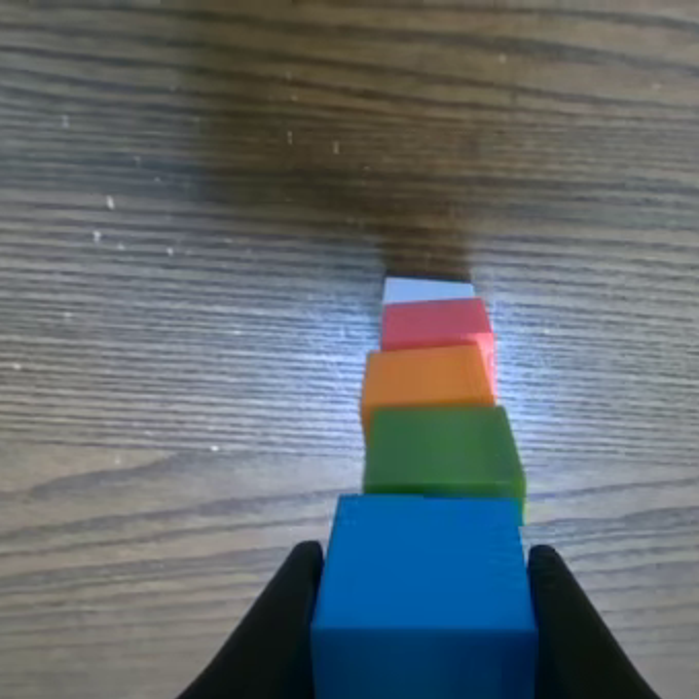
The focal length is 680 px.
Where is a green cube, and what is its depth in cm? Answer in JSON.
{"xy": [445, 453], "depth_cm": 11.4}
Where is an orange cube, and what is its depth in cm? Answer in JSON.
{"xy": [434, 377], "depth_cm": 13.6}
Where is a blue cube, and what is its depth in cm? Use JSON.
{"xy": [426, 628], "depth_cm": 7.7}
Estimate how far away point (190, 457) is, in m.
0.220
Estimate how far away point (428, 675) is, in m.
0.078
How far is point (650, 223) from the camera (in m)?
0.193
